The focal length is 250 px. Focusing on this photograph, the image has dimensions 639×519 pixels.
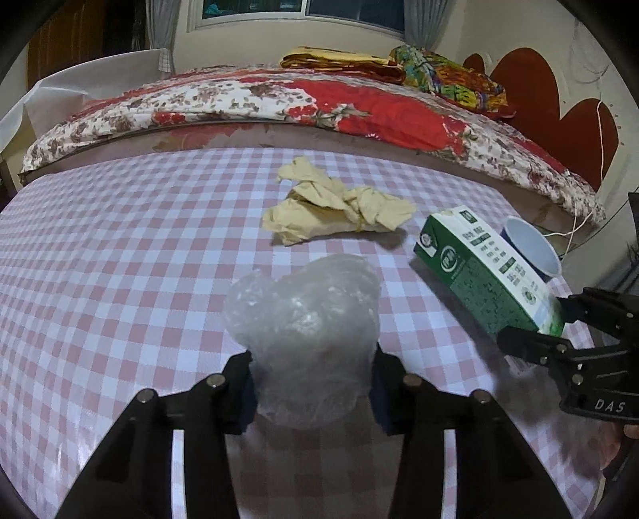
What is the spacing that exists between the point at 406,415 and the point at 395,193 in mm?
263

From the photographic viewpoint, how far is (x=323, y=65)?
702 mm

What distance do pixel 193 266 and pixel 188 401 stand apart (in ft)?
0.449

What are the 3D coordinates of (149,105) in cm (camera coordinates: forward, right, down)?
(27.8, -28.3, -28.9)

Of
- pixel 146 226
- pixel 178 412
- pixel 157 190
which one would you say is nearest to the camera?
pixel 178 412

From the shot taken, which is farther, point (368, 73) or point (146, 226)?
point (368, 73)

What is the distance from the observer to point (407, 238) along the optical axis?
0.726 ft

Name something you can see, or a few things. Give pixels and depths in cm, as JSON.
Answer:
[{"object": "plastic wad", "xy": [307, 331], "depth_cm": 8.4}]

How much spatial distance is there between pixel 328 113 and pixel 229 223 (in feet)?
0.812

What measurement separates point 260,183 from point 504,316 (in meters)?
0.263

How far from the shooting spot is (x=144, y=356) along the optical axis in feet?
0.414

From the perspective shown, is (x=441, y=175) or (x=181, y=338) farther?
(x=441, y=175)

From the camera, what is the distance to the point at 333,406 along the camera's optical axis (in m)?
0.092

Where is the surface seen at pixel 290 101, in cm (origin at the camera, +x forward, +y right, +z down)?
(31.0, -3.4, -26.5)

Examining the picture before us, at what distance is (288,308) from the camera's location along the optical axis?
0.087 meters

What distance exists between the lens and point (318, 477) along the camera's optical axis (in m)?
0.097

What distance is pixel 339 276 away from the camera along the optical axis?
0.105 m

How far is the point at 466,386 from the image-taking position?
13.2cm
